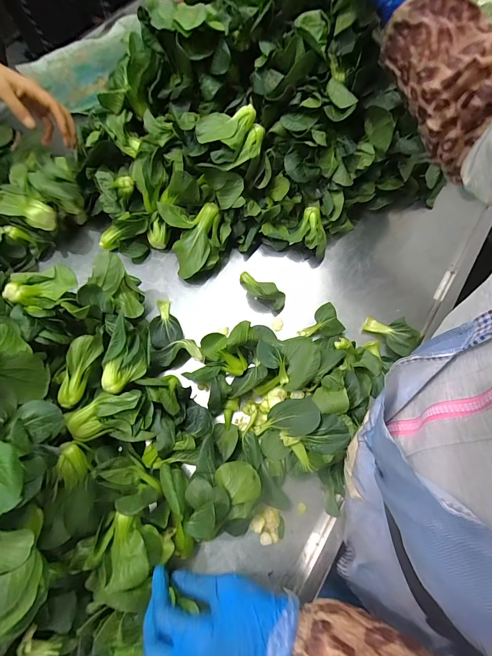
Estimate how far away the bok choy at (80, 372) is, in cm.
41.7
